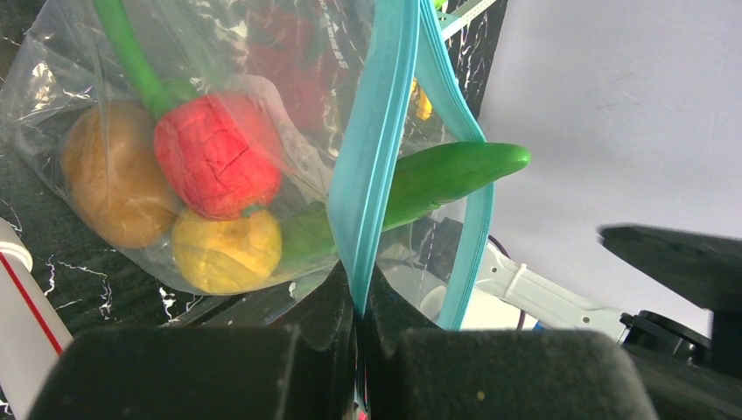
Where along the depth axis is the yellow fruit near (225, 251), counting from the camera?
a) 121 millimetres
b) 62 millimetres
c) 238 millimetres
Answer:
c)
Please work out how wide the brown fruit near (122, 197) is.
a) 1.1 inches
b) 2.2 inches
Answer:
b)
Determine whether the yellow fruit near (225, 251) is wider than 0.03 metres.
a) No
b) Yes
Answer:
b)
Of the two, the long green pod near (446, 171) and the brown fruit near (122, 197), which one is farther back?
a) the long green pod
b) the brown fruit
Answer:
b)
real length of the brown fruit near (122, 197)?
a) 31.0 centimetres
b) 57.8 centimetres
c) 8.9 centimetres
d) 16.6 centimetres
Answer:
c)
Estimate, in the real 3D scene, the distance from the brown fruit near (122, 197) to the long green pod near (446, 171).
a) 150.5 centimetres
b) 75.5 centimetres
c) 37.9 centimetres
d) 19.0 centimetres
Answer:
d)
